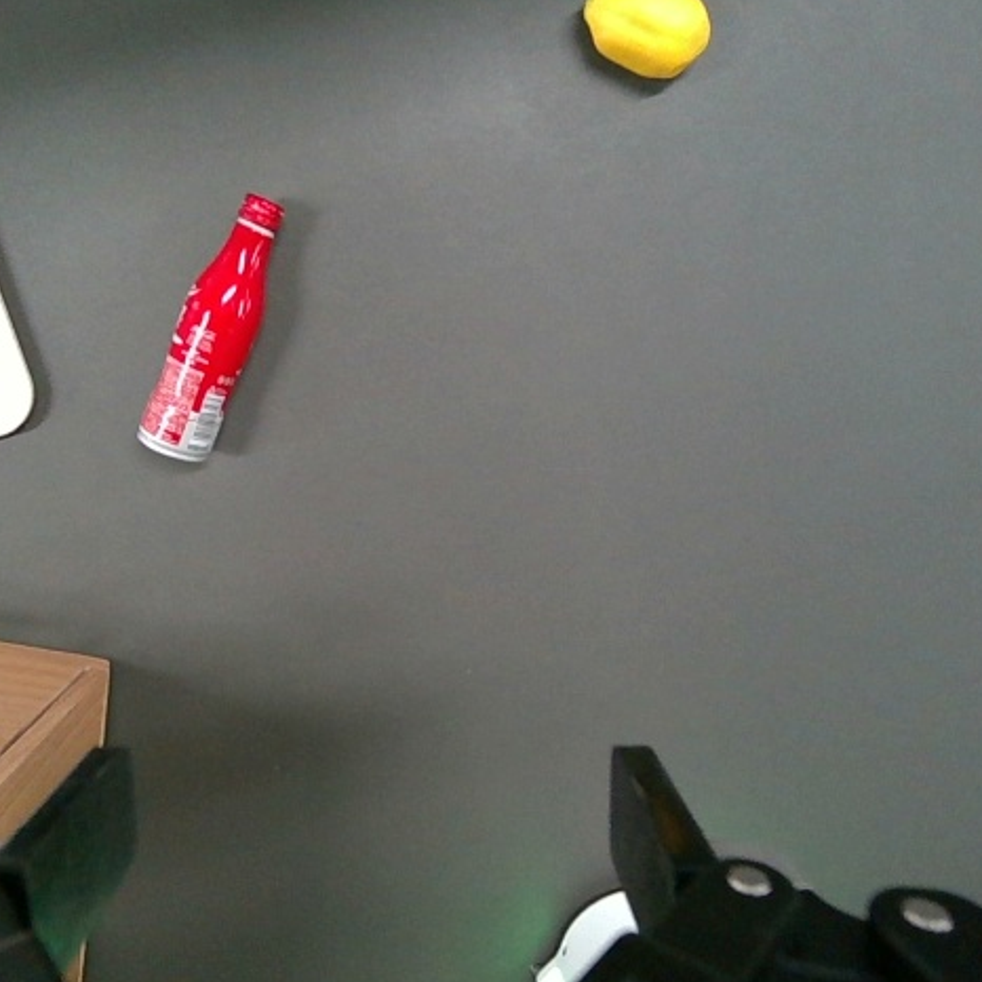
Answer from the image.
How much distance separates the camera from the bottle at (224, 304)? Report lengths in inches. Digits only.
21.2

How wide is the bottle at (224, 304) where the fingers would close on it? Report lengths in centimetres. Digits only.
5.1

